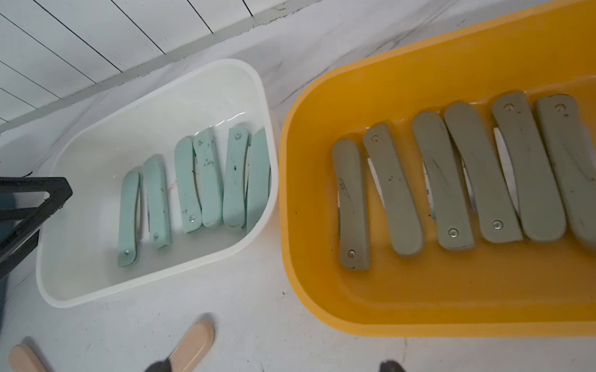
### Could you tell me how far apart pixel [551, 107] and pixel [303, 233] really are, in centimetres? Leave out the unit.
18.2

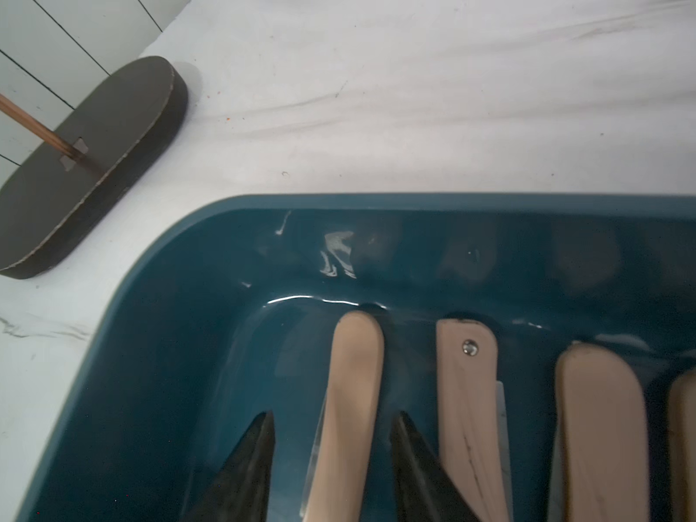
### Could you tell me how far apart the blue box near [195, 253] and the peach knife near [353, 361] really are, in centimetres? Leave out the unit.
7.5

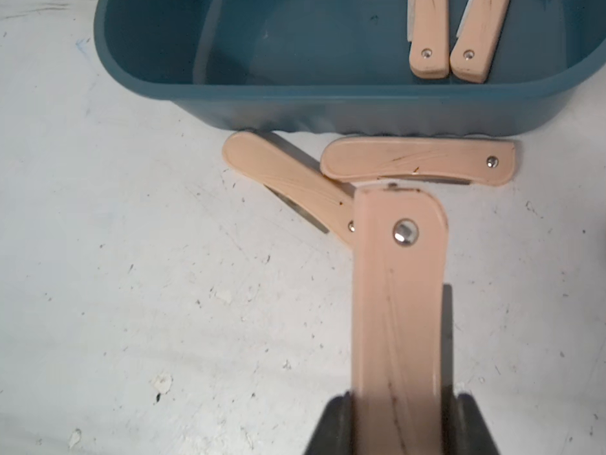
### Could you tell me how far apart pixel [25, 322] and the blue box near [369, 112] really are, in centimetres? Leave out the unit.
21.8

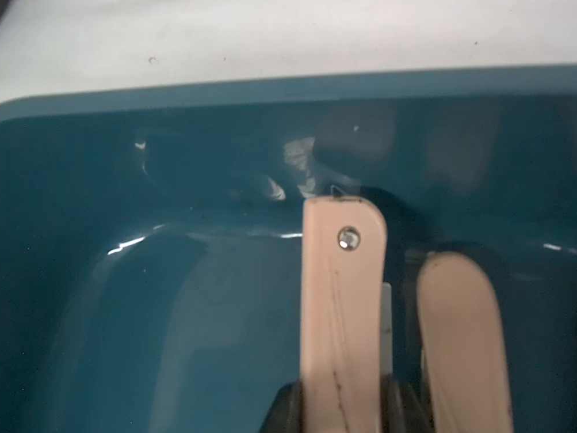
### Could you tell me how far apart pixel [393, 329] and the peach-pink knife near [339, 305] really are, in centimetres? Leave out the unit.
2.4

